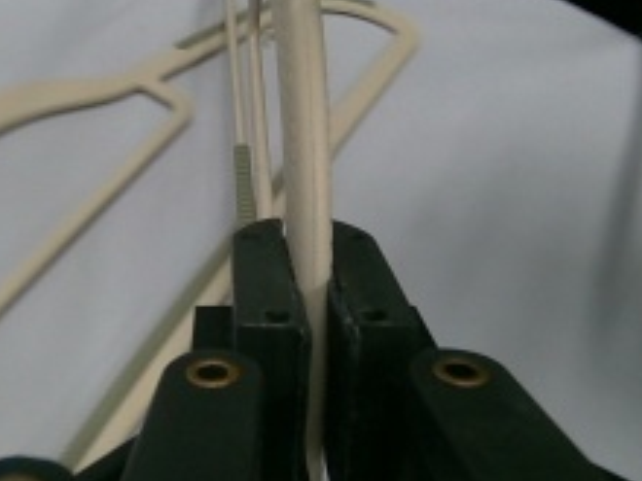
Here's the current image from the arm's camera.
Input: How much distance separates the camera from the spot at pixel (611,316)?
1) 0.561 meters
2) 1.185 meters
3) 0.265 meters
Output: 3
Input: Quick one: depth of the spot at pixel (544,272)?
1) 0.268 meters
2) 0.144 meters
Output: 1
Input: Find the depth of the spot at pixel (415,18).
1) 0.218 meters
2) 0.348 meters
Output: 2
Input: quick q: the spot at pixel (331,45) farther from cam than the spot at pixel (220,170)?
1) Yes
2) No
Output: 1
